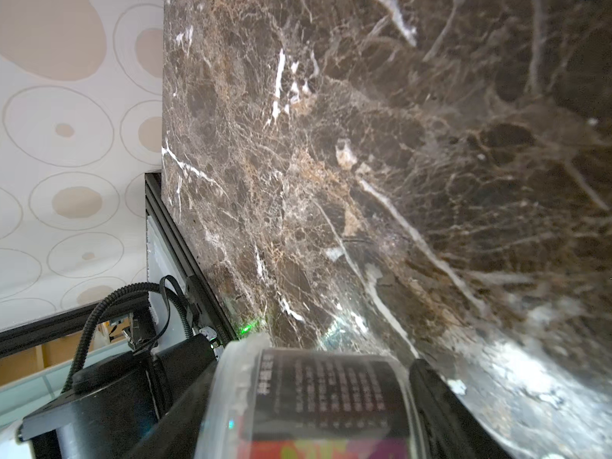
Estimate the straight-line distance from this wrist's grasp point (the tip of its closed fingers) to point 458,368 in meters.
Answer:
0.068

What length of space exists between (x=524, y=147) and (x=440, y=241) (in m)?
0.044

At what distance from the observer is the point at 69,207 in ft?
1.372

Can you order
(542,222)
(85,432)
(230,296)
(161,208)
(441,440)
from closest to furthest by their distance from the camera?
(441,440) < (542,222) < (85,432) < (230,296) < (161,208)

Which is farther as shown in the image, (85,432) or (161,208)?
(161,208)

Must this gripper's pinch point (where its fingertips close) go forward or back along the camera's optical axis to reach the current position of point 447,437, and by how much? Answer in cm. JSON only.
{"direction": "back", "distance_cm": 3.7}

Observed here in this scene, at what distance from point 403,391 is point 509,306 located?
0.057 m

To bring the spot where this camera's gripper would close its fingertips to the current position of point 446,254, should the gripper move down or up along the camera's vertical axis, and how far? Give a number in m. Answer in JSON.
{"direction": "up", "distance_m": 0.040}

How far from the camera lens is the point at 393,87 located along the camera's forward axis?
0.377 feet

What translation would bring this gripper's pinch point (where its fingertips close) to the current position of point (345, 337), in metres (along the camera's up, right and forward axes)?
(-0.015, 0.020, 0.070)

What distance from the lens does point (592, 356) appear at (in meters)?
0.081

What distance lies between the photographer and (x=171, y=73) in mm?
302

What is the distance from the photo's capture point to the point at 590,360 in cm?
8.1

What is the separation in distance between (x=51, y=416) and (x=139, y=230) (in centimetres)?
36.3

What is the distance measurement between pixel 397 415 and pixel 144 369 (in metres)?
0.263

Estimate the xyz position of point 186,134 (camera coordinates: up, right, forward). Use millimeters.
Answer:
(102, -135, 300)

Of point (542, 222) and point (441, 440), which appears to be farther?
point (542, 222)

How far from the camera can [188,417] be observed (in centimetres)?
6.7

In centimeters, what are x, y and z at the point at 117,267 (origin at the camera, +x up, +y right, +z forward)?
(-7.1, -37.8, 53.8)

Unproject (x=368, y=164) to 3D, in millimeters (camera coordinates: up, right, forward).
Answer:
(32, 33, 131)

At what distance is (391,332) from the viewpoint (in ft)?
0.455

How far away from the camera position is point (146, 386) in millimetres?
247

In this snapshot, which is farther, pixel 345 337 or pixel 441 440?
pixel 345 337

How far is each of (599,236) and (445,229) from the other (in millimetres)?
46

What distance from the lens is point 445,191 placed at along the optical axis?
0.106m

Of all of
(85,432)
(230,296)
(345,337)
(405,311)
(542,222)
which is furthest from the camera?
(230,296)
